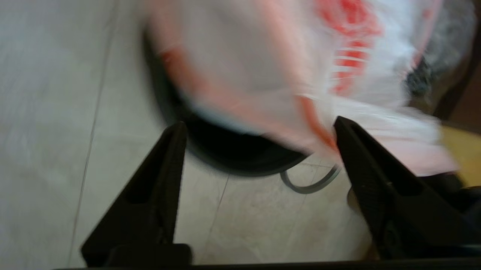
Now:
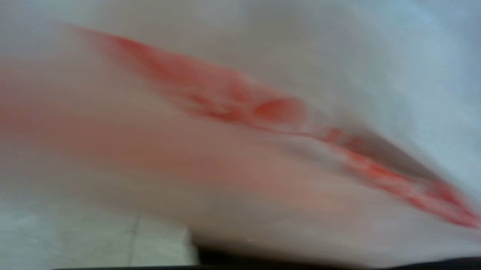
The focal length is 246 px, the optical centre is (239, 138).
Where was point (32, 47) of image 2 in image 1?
out of view
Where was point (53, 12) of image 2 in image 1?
[13, 61]
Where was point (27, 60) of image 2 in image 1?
out of view
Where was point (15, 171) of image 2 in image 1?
out of view
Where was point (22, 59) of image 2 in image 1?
out of view
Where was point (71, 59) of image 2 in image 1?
[27, 92]
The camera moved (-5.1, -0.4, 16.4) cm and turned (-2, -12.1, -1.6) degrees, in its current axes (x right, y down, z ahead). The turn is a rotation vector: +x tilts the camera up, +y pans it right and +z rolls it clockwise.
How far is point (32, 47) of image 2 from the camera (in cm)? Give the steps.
Match in image 1: out of view, so can't triangulate
Depth by eye ≈ 26.7 cm
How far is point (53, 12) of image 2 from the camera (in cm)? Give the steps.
Match in image 1: (13, 61)
Lens distortion: small
Without the rotation = (13, 61) rotated by (2, 12.1, 1.6) degrees = (94, 59)
Parallax in y = 59 - 12 = 47 px
Pixels from centre = 59 - 138 = -79 px
Depth = (focal length · move down - pixels from centre · move ahead) / parallax = (246 · (-0.4) - (-79) · 16.4) / 47 = (-98.4 - (-1295.6)) / 47 = 1197.2 / 47 = 25.5 cm
